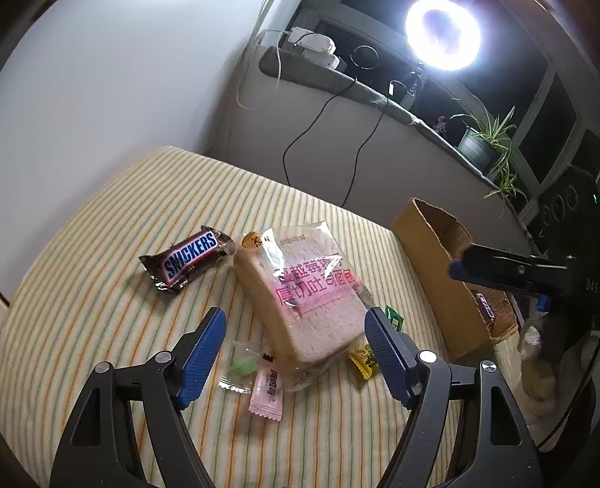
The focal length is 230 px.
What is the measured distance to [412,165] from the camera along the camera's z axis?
1.870 ft

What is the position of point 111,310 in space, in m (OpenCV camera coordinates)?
(-0.131, 0.043, 0.120)

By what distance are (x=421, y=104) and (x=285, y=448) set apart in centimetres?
150.5

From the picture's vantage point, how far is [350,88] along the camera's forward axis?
0.454 metres

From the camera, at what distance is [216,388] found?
0.121m

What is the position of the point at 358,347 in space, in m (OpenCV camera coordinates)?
(0.055, 0.086, 0.186)

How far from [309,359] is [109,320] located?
5.54 inches

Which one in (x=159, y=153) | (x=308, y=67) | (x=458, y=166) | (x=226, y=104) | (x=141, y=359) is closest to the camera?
(x=141, y=359)

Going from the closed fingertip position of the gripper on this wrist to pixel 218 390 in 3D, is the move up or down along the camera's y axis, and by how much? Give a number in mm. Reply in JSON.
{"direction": "down", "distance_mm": 55}

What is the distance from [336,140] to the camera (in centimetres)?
54.3

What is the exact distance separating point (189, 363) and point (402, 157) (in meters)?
0.663

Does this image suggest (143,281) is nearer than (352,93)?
Yes

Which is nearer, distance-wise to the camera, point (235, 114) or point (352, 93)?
point (352, 93)

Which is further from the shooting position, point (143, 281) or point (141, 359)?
point (143, 281)

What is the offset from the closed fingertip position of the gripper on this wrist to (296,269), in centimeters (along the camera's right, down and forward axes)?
(0.0, -2.0, 4.2)

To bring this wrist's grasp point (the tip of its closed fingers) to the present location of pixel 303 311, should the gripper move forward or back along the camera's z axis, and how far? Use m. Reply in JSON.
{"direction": "forward", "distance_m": 0.025}

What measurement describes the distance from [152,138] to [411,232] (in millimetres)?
426

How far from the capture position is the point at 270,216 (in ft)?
0.848

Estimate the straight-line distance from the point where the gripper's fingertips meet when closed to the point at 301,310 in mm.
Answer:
27

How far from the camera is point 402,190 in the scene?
62.8 cm

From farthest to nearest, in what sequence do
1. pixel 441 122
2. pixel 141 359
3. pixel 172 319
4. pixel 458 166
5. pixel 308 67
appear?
1. pixel 441 122
2. pixel 458 166
3. pixel 308 67
4. pixel 172 319
5. pixel 141 359

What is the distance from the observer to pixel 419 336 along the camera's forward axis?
226 millimetres

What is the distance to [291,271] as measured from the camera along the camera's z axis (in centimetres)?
17.0

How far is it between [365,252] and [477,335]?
0.594ft

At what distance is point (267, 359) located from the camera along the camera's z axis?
0.146 m

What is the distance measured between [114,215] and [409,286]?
1.159 feet

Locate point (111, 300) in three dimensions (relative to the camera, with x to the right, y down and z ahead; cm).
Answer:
(-13.3, 3.7, 12.5)
